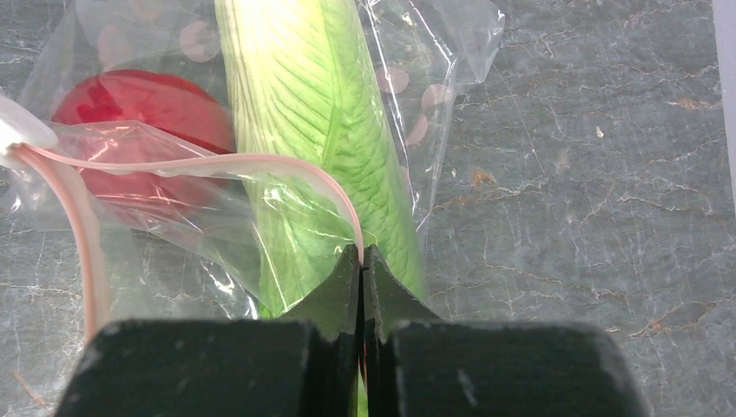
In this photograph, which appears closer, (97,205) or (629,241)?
(97,205)

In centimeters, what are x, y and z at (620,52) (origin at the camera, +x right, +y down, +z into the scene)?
(22.8, -14.1, 33.4)

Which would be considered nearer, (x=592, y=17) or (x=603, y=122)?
(x=603, y=122)

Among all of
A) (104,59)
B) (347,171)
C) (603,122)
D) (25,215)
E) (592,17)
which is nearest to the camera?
(347,171)

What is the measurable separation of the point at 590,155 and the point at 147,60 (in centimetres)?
32.6

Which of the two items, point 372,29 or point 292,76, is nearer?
point 292,76

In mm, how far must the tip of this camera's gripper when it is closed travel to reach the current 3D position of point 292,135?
65

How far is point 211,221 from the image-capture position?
209mm

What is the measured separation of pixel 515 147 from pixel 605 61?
0.134 m

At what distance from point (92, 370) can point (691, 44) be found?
505 mm

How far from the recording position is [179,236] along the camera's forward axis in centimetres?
20.8

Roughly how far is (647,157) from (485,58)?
0.166 metres

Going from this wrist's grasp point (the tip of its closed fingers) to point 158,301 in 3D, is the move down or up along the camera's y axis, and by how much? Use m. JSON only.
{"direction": "down", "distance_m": 0.033}

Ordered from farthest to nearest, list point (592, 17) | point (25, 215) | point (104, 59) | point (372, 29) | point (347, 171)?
point (592, 17), point (372, 29), point (104, 59), point (25, 215), point (347, 171)

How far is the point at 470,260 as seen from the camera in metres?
0.255

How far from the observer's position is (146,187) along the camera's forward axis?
0.194 metres

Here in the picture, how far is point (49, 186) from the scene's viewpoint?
0.194m

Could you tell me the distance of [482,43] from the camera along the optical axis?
293 mm

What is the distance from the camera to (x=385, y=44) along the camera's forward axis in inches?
10.60

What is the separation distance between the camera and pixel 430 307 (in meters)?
0.241

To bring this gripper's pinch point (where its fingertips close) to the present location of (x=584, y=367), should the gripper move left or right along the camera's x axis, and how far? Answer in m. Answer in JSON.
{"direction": "right", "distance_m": 0.020}

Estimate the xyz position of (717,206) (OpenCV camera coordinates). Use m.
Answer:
(0.311, -0.003, 0.330)

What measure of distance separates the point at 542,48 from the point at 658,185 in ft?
0.501

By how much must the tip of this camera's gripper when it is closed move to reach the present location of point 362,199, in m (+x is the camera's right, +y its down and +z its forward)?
(0.000, -0.021, 0.021)

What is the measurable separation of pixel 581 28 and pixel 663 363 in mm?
282

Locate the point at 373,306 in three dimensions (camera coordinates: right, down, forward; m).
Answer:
(0.002, 0.022, 0.087)

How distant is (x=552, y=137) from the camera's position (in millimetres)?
294
